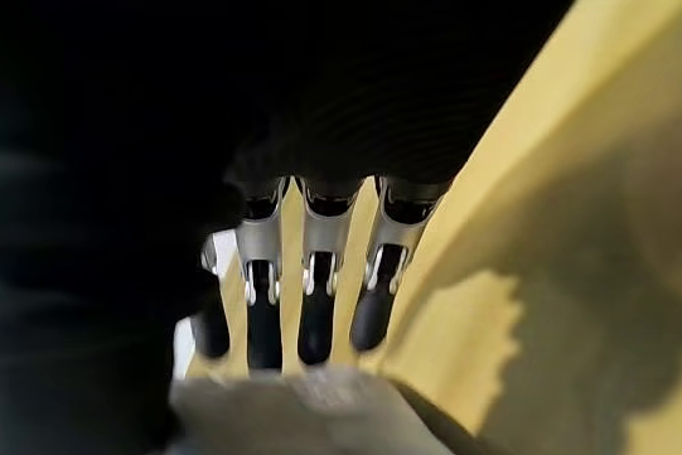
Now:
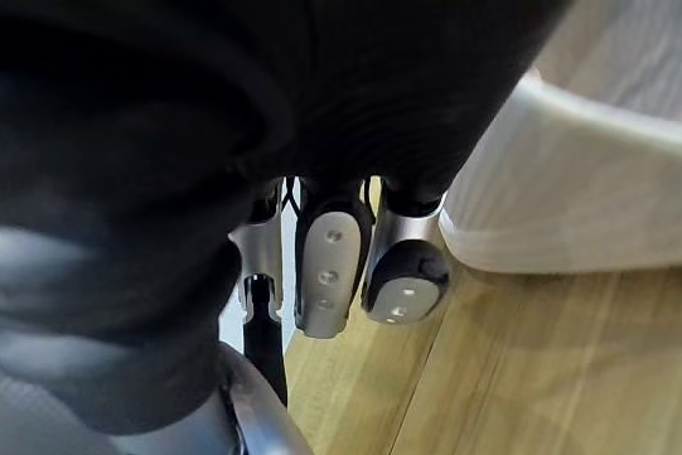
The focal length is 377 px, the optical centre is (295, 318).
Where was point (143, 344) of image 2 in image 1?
on the gripper
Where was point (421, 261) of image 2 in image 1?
moved
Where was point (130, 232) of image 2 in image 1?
on the gripper
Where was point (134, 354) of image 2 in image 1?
on the gripper
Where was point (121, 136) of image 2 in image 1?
on the gripper
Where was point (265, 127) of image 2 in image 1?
on the gripper
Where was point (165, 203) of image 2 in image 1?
on the gripper
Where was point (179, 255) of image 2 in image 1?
on the gripper
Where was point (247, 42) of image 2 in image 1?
on the gripper
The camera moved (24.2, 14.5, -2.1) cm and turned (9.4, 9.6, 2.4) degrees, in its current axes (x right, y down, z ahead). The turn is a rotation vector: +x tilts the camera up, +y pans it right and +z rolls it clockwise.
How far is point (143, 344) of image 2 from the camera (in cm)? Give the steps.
Same point in image 1: it moves with the camera, so can't triangulate
Depth by eye ≈ 5.8 cm
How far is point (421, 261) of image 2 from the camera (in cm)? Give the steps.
Same point in image 1: it moved, so can't triangulate
Depth by eye ≈ 10.1 cm
